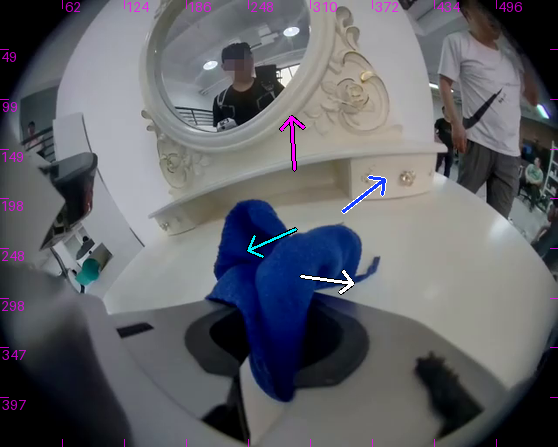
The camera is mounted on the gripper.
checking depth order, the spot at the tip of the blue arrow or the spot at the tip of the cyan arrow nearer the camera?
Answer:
The spot at the tip of the cyan arrow.
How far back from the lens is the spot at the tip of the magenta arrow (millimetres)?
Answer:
227 mm.
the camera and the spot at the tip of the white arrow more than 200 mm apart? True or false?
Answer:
False.
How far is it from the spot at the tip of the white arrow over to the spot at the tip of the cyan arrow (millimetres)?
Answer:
101 mm.
